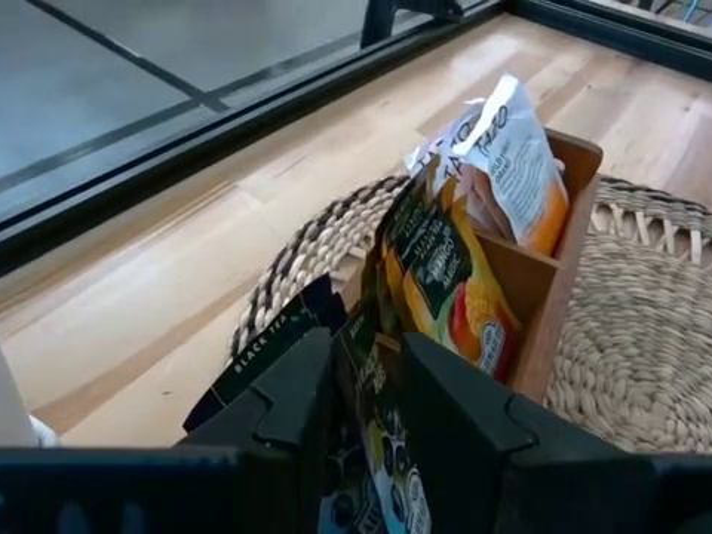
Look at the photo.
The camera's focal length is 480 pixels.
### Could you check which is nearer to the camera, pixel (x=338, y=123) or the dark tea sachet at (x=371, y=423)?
The dark tea sachet at (x=371, y=423).

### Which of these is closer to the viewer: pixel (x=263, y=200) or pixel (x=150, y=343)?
Pixel (x=150, y=343).

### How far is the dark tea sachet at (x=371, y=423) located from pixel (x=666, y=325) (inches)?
~8.0 inches.

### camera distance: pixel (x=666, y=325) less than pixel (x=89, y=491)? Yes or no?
No.

